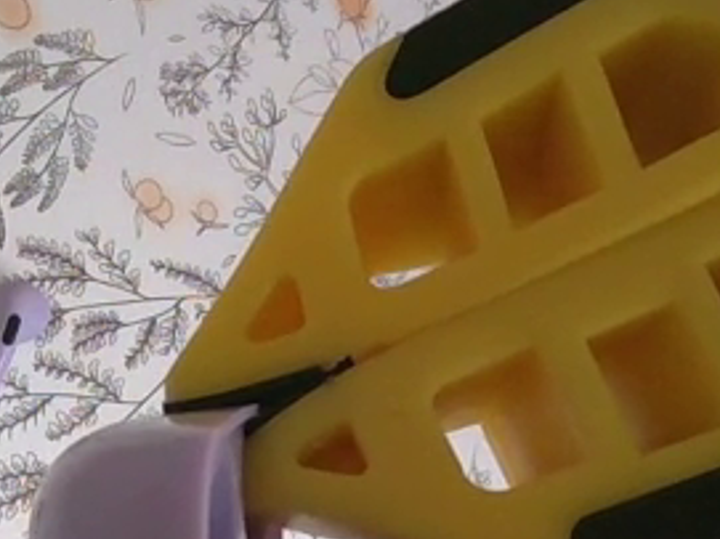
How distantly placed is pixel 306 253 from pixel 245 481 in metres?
0.021

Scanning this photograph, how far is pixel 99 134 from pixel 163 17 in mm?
48

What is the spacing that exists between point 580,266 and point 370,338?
0.018 meters

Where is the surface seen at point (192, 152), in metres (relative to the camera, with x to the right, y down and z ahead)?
(-0.050, -0.034, 0.318)

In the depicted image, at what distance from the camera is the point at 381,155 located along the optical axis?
0.300ft

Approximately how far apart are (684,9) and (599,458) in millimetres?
36

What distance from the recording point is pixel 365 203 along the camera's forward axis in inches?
3.73

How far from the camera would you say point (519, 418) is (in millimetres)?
92

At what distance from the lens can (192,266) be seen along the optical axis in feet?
1.008

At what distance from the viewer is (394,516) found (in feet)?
0.275

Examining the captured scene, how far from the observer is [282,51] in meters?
0.356

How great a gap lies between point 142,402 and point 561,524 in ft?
0.716

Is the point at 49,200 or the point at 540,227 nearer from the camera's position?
the point at 540,227

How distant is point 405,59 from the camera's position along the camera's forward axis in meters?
0.093

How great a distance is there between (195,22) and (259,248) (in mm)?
253

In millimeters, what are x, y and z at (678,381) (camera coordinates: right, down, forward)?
(25, 9, 82)

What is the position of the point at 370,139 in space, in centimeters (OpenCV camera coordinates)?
(0.1, -1.1, 9.2)

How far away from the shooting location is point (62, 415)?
0.870 feet

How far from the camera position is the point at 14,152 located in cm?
27.5
